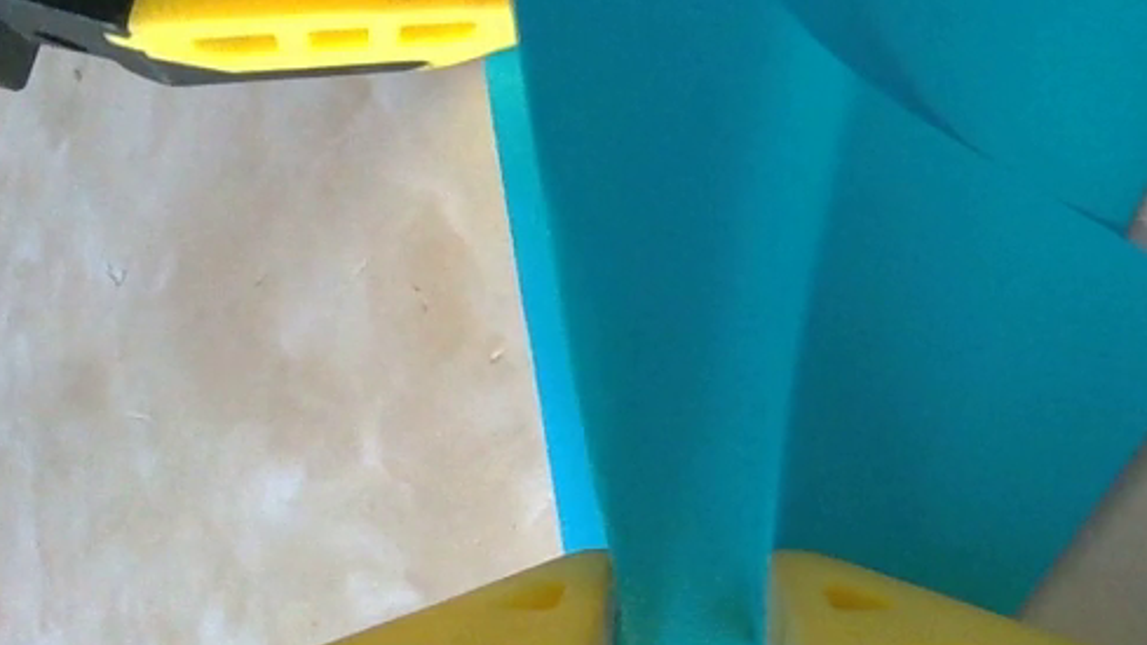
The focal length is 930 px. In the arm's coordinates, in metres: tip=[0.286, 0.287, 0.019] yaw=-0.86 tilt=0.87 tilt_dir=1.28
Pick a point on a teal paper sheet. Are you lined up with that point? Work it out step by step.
Teal paper sheet: pixel (850, 310)
Where the gripper would land if lowered straight down: (703, 597)
Error right in the image ≈ 0.016 m
Error up in the image ≈ 0.028 m
Image right, in the arm's axes = (cos(yaw), sin(yaw)) = (cos(-0.86), sin(-0.86)) = (0.652, -0.758)
Image up, in the arm's axes = (-sin(yaw), cos(yaw)) = (0.758, 0.652)
Move = error right × image right + error up × image up = 0.016 × (0.652, -0.758) + 0.028 × (0.758, 0.652) = (0.032, 0.006) m
Goal = tip + move = (0.286, 0.287) + (0.032, 0.006) = (0.318, 0.293) m
Distance to move = √(0.032² + 0.006²) = 0.033 m
Lined up (within 0.02 m)? 0.033 ≥ 0.02, so no
